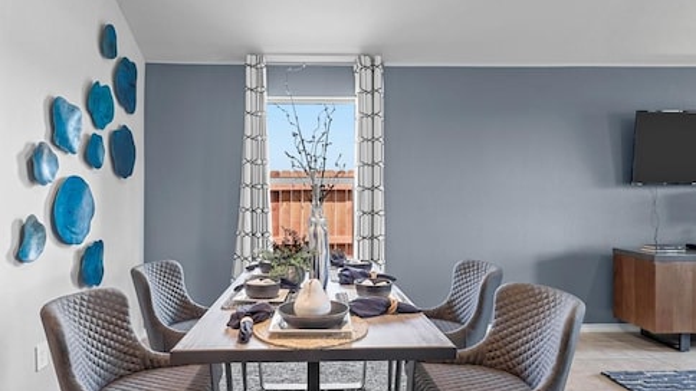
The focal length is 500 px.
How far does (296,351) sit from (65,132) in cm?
208

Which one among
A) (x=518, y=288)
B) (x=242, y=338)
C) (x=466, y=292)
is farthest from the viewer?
(x=466, y=292)

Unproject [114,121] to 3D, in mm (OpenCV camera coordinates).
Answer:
(-1698, -537, 3581)

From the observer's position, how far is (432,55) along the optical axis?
437 centimetres

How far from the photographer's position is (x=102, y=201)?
11.1 ft

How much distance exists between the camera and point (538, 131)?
452 cm

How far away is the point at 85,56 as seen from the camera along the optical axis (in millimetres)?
3113

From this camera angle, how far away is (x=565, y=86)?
179 inches

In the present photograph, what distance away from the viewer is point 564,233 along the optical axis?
4554mm

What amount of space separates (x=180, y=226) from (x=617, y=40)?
3.97 metres

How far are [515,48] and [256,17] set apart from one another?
85.0 inches

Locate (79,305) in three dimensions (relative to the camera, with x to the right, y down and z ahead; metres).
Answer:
(-1.05, 0.43, 1.92)

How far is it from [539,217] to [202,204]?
2.96 m

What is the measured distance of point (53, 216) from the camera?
2.69 meters

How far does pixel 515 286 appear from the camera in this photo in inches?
88.8

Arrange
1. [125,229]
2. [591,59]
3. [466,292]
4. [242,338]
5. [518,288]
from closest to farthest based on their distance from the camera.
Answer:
[242,338] → [518,288] → [466,292] → [125,229] → [591,59]

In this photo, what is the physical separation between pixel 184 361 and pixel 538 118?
391 cm

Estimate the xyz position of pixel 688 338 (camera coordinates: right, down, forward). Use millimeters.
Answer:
(2626, 1109, 4052)

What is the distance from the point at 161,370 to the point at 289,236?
809 mm

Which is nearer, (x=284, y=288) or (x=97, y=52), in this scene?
(x=284, y=288)

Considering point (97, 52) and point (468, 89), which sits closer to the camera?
point (97, 52)

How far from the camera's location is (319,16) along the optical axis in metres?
3.85
